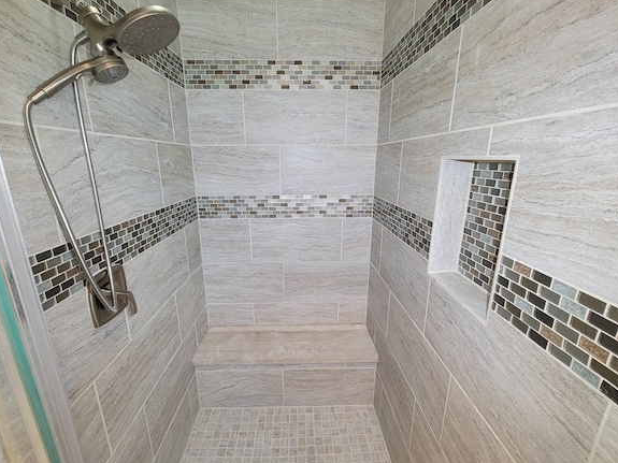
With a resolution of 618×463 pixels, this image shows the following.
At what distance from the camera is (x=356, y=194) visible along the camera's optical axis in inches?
64.3

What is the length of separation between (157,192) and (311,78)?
985 mm

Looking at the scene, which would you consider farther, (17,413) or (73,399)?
(73,399)

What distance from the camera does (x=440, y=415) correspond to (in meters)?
0.90

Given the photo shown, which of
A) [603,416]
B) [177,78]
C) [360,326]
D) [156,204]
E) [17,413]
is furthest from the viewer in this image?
[360,326]

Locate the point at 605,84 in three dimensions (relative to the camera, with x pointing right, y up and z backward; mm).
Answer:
(443, 220, -416)

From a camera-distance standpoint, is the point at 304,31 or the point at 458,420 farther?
the point at 304,31

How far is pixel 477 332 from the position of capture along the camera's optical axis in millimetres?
719

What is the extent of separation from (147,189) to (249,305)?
3.21 ft

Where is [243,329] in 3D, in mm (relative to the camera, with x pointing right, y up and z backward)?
(-434, -646, -1779)

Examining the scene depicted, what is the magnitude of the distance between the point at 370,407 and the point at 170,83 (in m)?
2.10

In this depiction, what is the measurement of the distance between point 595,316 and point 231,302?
1.67 meters

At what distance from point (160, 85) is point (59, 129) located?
65cm

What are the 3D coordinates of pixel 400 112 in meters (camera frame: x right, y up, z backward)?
(0.41, 0.54, -1.24)

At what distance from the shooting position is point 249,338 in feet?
5.59

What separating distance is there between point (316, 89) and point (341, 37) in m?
0.28

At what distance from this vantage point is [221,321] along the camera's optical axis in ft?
5.87

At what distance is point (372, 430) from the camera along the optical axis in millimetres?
1533

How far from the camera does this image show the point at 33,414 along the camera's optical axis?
0.53 meters

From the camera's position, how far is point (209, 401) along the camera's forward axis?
1.63 meters

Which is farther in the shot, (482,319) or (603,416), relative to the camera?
(482,319)

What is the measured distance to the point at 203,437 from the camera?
1.49 m

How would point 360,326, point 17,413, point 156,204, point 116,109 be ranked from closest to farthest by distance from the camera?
point 17,413, point 116,109, point 156,204, point 360,326
